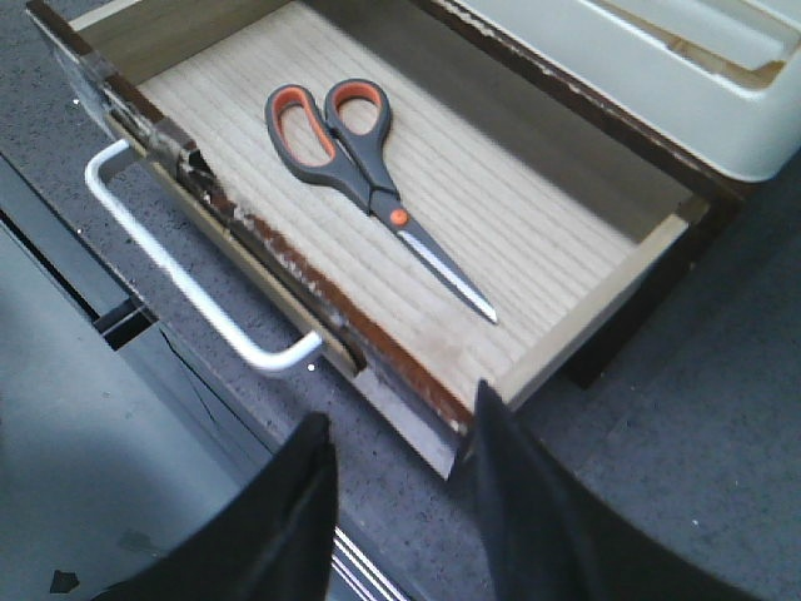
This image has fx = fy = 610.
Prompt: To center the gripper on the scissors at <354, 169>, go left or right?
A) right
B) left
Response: B

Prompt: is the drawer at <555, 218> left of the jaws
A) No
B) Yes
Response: A

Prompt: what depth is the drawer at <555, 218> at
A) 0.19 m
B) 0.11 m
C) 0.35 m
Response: C

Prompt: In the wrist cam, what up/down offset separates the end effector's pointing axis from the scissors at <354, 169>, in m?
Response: Up 0.01 m.

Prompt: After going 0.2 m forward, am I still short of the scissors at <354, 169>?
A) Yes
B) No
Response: A

